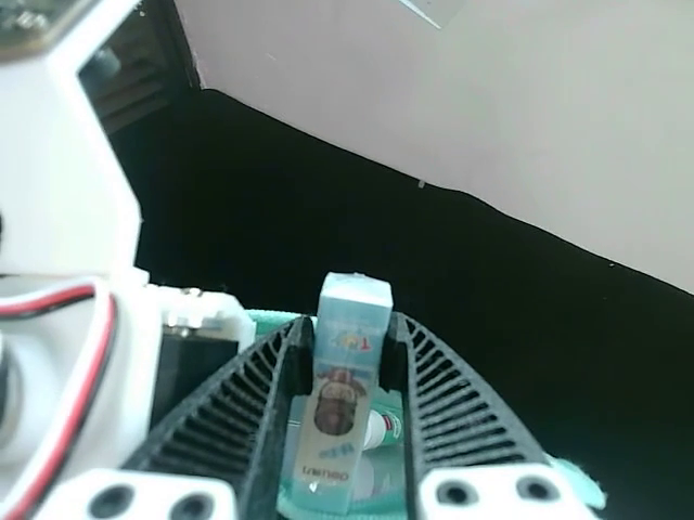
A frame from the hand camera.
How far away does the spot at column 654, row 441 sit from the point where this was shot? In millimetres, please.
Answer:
290 millimetres.
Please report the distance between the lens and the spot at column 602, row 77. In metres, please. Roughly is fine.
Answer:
0.32 metres.
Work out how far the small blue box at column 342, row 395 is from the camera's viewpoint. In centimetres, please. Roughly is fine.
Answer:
13 centimetres.
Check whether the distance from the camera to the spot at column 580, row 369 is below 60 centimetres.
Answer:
Yes.
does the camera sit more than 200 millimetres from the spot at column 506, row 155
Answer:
Yes.
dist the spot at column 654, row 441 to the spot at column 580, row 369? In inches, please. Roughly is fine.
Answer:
2 inches.
